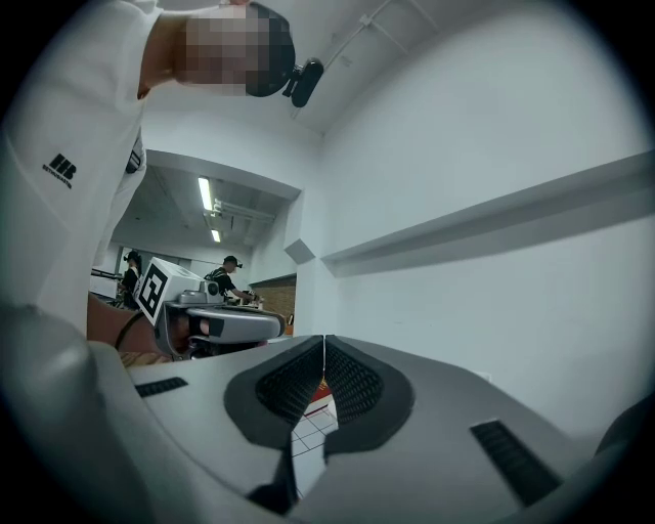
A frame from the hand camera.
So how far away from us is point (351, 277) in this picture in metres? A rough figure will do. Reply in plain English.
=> Around 1.1 metres.
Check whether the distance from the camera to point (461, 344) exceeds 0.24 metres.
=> yes
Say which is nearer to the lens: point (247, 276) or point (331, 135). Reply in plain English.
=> Point (331, 135) is closer.
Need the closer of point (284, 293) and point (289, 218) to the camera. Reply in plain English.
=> Should be point (289, 218).
